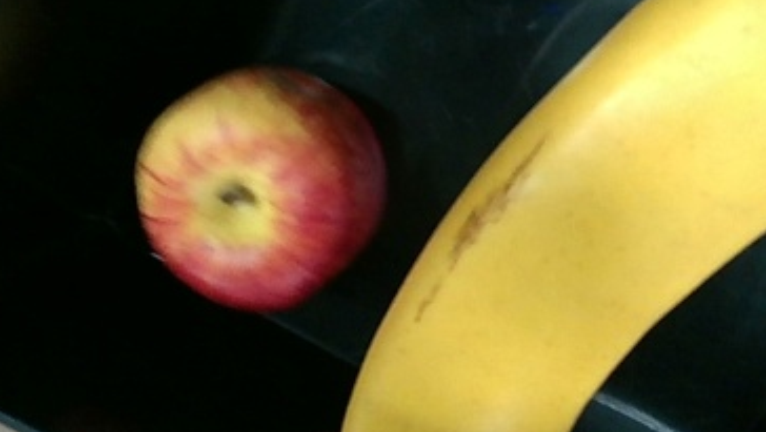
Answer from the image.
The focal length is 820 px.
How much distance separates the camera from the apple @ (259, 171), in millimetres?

Depth: 229 mm.

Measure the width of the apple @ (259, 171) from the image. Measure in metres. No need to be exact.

Somewhere near 0.07 m.

